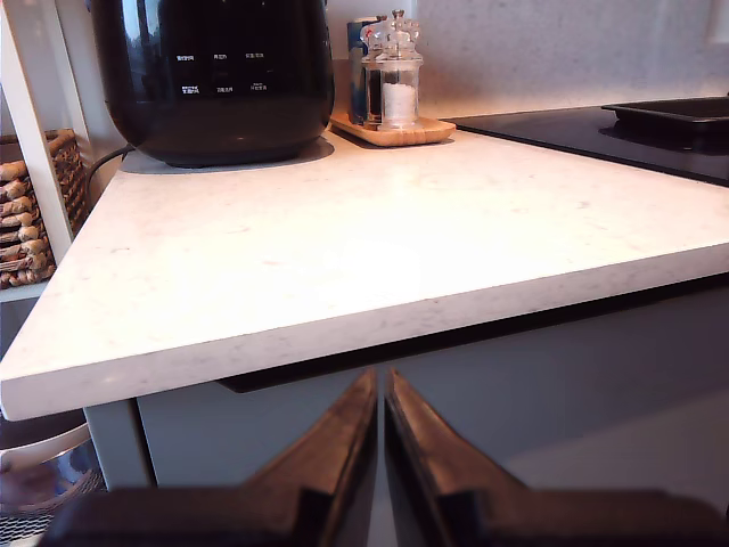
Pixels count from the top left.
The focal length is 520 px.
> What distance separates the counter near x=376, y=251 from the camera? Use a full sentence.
The estimated depth of the counter near x=376, y=251 from the camera is 29.4 centimeters.
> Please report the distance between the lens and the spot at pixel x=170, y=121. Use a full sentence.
The range from the camera to the spot at pixel x=170, y=121 is 51.0 centimeters.
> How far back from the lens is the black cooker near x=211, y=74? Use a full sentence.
The camera depth at the black cooker near x=211, y=74 is 49.2 centimeters.
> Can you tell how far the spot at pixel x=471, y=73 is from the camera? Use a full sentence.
Seen from the camera, the spot at pixel x=471, y=73 lies at a depth of 92.0 centimeters.
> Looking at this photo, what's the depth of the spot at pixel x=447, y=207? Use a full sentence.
The z-distance from the camera to the spot at pixel x=447, y=207 is 37.1 centimeters.
